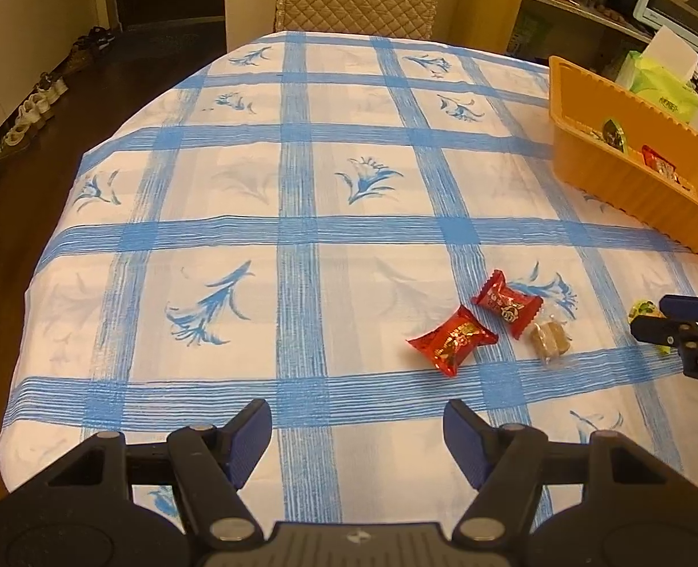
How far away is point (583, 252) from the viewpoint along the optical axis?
0.304 metres

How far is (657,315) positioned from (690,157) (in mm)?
322

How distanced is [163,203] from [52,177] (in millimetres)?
1582

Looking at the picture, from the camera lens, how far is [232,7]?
111.6cm

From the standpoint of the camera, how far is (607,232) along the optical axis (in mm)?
325

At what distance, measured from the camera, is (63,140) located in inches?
60.59

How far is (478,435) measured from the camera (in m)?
0.102

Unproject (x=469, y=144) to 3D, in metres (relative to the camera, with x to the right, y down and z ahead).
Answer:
(0.112, -0.130, 0.373)

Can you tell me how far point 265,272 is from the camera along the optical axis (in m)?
0.262

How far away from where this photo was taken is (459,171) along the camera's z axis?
345mm

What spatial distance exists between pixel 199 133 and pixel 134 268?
15.4 cm

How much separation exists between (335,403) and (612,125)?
42.4cm

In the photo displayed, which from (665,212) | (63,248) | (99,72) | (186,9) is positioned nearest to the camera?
(63,248)

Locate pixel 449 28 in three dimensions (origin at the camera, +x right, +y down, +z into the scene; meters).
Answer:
(0.327, -0.853, 1.207)

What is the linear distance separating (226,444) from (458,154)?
13.06 inches

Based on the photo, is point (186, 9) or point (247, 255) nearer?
point (247, 255)

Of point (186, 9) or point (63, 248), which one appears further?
point (186, 9)

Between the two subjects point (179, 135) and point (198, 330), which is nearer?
point (198, 330)

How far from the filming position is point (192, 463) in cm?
7.8

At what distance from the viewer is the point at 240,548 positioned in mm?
54

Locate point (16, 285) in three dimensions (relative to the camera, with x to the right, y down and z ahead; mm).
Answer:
(-1090, -8, 1085)

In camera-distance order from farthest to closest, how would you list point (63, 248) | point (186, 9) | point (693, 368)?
point (186, 9)
point (63, 248)
point (693, 368)

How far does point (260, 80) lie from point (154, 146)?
0.146m
